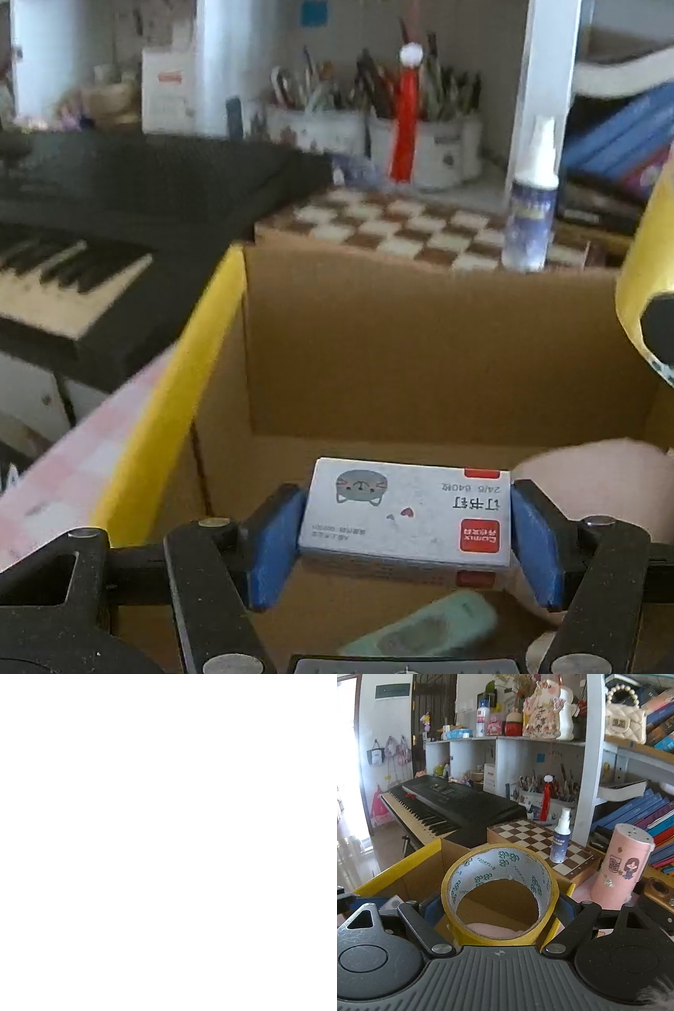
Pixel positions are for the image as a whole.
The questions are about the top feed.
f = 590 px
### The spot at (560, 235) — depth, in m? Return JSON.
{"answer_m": 0.500}

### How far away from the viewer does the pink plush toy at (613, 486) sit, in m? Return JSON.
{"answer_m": 0.208}

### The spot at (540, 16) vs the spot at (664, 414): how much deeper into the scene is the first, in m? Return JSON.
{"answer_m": 0.155}

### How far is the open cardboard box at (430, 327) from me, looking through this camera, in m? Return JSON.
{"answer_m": 0.291}

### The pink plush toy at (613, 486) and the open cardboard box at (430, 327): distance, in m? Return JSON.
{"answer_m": 0.120}

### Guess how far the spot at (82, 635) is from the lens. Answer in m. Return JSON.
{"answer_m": 0.064}

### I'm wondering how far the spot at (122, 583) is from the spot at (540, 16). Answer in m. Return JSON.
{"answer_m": 0.516}

